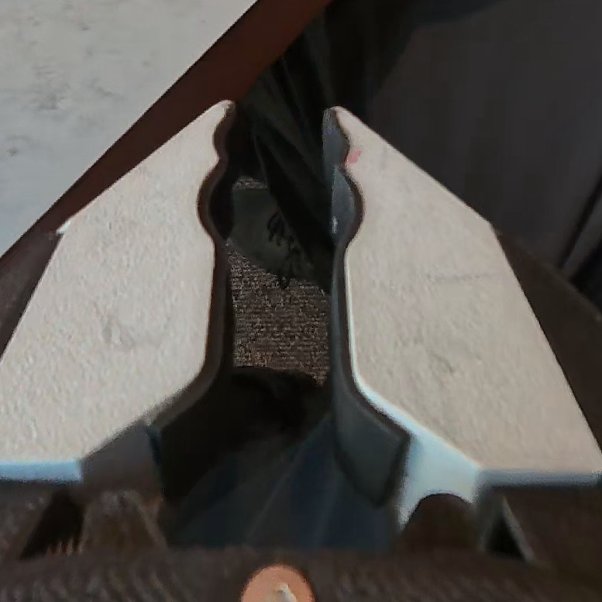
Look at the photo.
[request] Could you estimate how far the spot at (x=48, y=330) is from the camera?
Options: 81 millimeters | 157 millimeters
[reply] 81 millimeters
[request] Could you estimate how far the spot at (x=177, y=400) is from the camera?
Options: 74 millimeters | 39 millimeters
[reply] 74 millimeters
[request] Could you estimate how far the spot at (x=438, y=493) is from the camera?
Options: 35 millimeters | 67 millimeters
[reply] 67 millimeters
[request] Could you estimate how far the spot at (x=414, y=133) is from the camera?
Options: 146 millimeters | 265 millimeters
[reply] 265 millimeters
[request] Could you estimate how far the spot at (x=490, y=586) is from the camera?
Options: 58 millimeters | 27 millimeters
[reply] 58 millimeters
